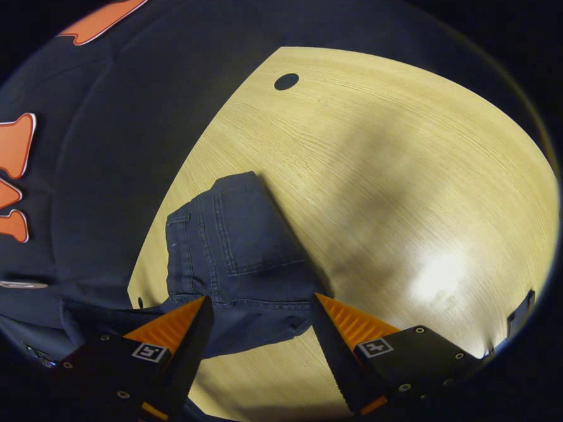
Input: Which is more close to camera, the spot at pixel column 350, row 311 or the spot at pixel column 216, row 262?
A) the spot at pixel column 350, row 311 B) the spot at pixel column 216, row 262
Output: A)
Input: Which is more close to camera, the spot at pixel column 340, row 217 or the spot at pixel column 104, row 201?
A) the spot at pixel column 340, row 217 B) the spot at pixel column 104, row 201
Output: A)
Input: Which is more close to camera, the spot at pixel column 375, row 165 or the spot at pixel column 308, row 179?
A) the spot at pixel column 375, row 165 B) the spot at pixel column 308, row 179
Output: A)
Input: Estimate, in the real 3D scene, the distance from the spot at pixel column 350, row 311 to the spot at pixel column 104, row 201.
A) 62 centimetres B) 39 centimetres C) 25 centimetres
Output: A)
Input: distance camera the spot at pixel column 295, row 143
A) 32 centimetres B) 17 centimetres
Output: A)
